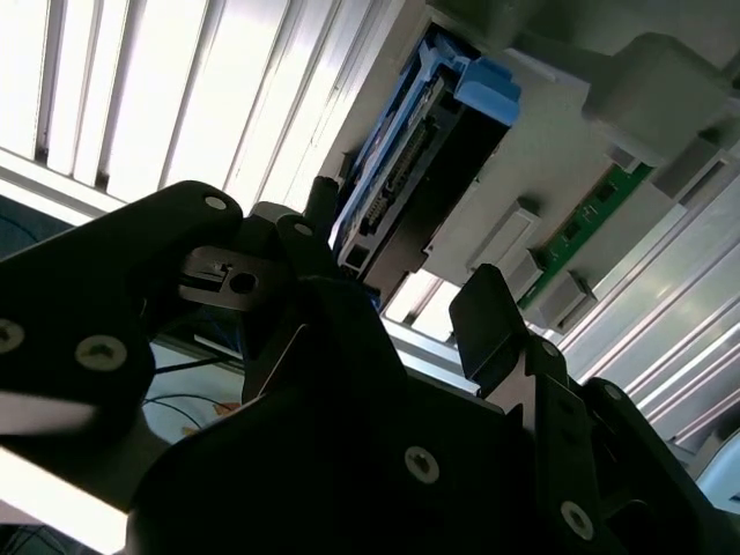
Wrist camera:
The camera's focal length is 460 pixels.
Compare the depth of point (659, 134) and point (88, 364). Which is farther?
Point (659, 134).
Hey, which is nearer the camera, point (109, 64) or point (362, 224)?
Point (362, 224).
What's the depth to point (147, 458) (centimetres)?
About 6.3 centimeters.
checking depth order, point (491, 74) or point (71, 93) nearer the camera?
Point (491, 74).
